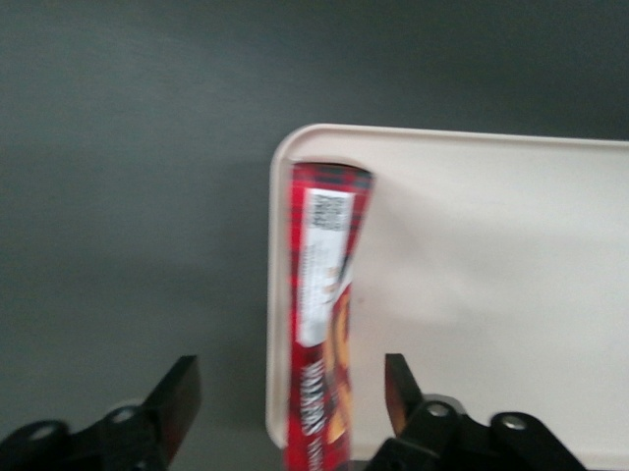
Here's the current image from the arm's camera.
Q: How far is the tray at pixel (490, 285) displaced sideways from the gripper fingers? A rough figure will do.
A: right by 6 inches
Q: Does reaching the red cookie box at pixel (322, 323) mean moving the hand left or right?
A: right
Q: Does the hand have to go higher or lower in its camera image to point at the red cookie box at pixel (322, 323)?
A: up
